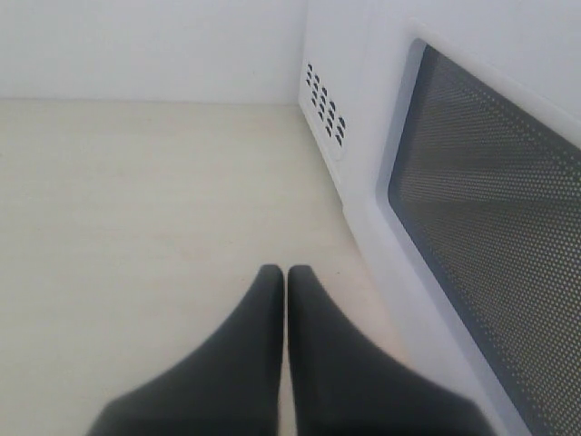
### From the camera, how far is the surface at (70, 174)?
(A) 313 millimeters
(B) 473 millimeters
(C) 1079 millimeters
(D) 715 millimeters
(B) 473 millimeters

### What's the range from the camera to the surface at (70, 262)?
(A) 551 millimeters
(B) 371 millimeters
(B) 371 millimeters

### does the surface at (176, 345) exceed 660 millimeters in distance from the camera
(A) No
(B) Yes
(A) No

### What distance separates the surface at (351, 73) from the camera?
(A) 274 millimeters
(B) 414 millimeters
(B) 414 millimeters

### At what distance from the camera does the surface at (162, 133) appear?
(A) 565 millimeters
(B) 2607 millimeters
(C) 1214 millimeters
(A) 565 millimeters

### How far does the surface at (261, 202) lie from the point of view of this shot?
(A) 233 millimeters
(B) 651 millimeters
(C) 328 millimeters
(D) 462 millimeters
(D) 462 millimeters

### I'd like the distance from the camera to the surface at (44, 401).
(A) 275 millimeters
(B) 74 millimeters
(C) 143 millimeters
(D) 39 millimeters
(A) 275 millimeters

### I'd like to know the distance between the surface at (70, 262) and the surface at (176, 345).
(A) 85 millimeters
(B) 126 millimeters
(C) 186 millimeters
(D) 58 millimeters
(B) 126 millimeters

